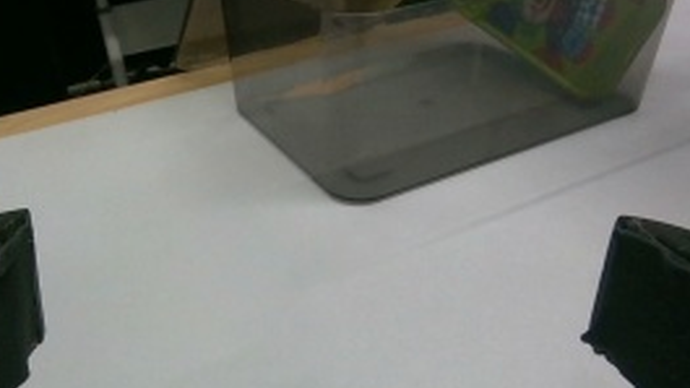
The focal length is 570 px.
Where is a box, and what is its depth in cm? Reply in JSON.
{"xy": [394, 95], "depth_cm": 26.7}
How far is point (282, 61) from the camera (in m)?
0.304
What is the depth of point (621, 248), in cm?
8.4
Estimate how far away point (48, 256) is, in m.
0.284
